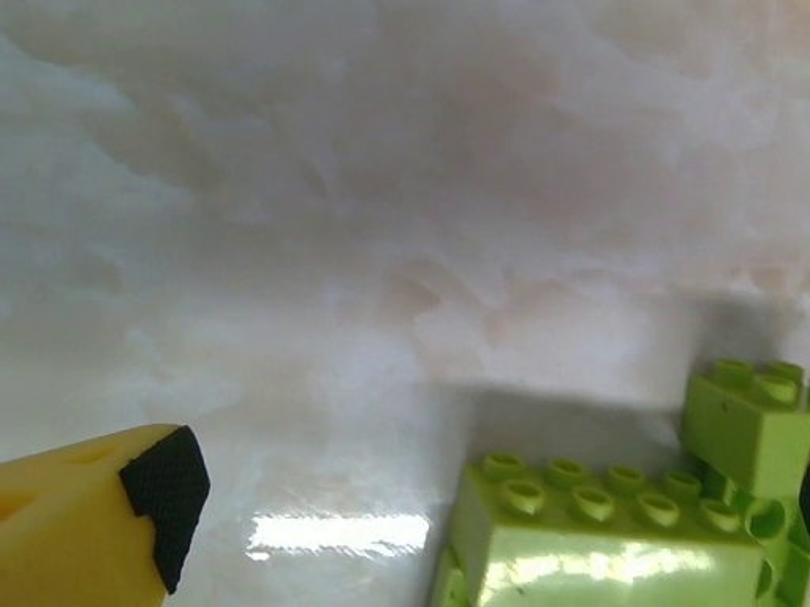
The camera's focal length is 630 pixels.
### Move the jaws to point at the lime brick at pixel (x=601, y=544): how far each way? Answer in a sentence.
The lateral and vertical move bringing the gripper in line with the lime brick at pixel (x=601, y=544) is 21 mm right and 44 mm down.

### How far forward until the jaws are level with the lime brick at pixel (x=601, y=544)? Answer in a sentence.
The fingertips would draw even with the lime brick at pixel (x=601, y=544) after a forward move of 19 mm.

